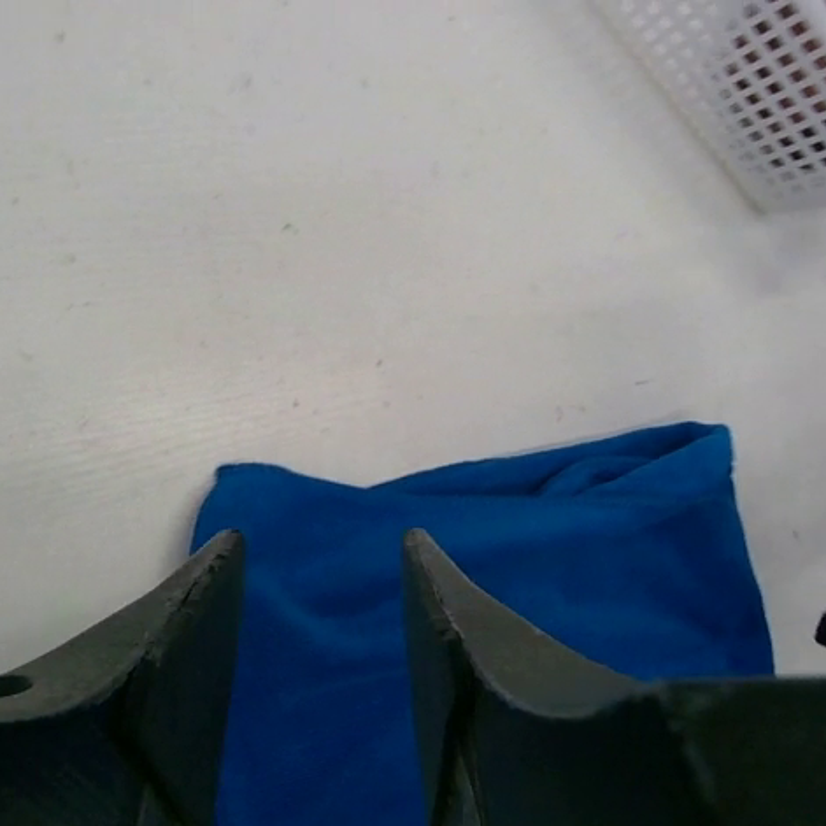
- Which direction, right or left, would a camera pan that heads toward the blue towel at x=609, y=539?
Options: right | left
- right
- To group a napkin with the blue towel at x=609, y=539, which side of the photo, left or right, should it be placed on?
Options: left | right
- right
